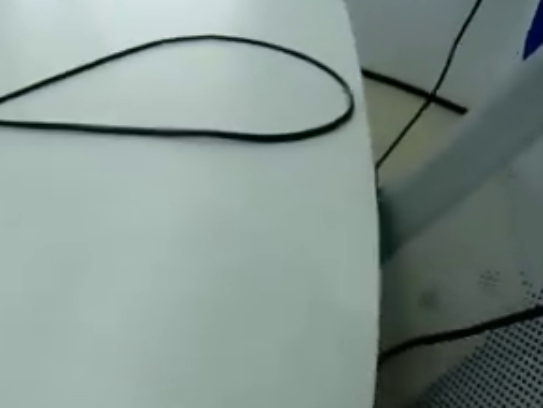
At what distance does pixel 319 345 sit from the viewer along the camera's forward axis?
20.5 cm

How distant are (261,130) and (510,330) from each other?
242 millimetres

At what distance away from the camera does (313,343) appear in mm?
205

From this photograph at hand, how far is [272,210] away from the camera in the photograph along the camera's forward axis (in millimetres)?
269

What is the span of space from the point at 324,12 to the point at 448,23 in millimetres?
1692

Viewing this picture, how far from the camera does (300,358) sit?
19.7 centimetres

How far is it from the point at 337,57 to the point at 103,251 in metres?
0.411

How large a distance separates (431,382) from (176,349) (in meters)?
0.142

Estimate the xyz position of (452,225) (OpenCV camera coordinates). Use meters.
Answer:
(0.120, 0.008, 0.245)

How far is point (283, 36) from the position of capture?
0.521 m

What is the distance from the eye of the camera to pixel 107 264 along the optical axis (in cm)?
21.2

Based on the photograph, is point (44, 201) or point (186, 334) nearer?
point (186, 334)

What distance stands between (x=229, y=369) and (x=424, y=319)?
0.124 meters

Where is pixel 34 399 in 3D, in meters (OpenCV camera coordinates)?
(-0.113, 0.091, 0.148)

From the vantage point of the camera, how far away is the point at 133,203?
250 millimetres

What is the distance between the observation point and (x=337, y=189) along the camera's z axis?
0.985ft

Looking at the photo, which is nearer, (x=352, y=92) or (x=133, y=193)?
(x=133, y=193)

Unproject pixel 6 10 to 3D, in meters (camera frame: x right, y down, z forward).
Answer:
(-0.431, -0.386, 0.537)

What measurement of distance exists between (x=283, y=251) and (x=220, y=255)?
0.132 feet

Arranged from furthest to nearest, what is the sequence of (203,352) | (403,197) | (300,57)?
(300,57) > (403,197) > (203,352)

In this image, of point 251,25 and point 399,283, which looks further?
point 251,25

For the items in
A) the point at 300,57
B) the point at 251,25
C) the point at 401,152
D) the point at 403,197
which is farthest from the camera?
the point at 401,152

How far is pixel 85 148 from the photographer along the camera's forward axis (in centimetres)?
28.1
